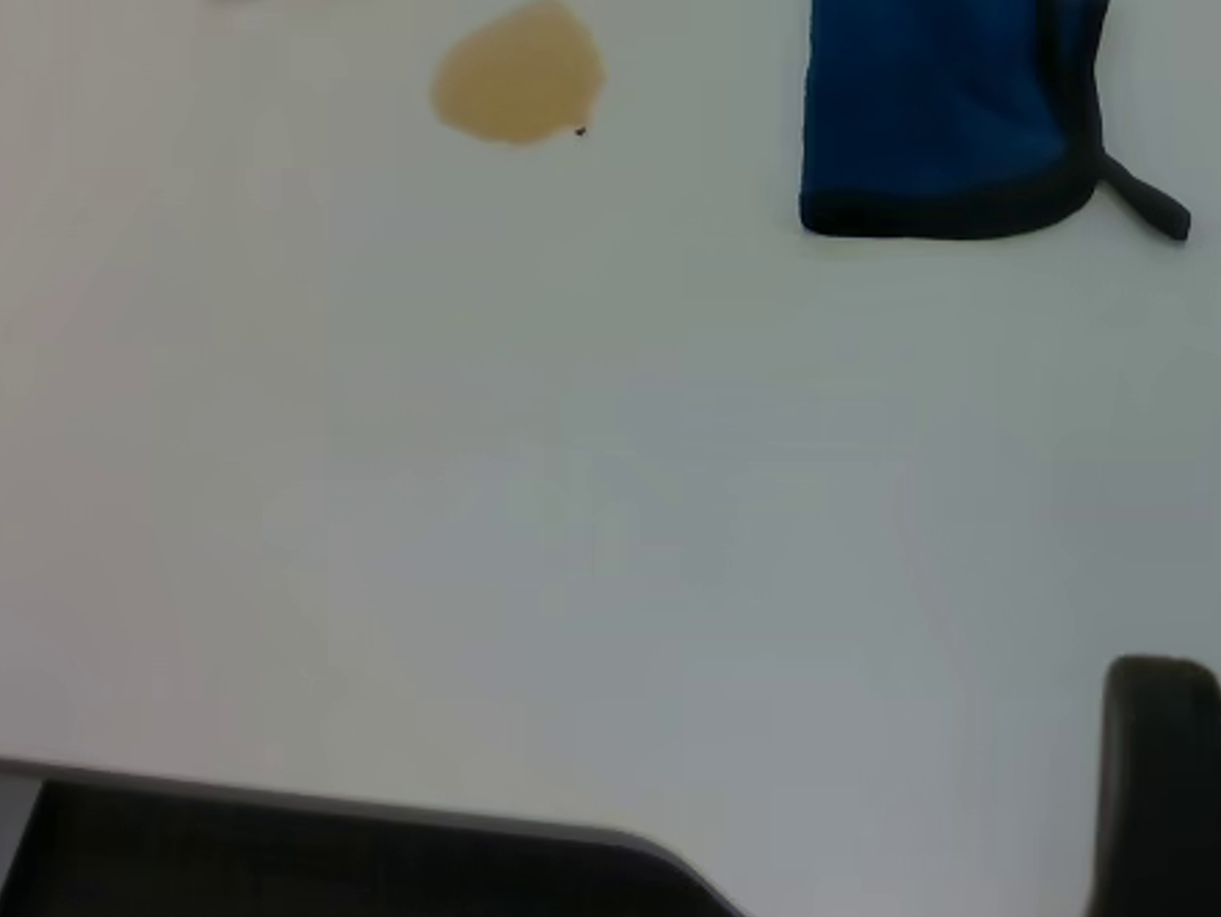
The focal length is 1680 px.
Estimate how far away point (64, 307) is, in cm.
56.4
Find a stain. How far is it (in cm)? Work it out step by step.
Pixel: (523, 78)
Edges: (445, 123), (596, 48)
Span in pixels = √((596 − 445)² + (123 − 48)²) = 169 px
True span ≈ 6.1 cm
Depth = focal length × true span / span in pixels = 1680 × 6.1 / 169 = 60.6 cm
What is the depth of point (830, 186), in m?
0.57
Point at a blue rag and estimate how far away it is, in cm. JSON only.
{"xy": [948, 87], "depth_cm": 59.1}
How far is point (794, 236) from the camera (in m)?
0.57
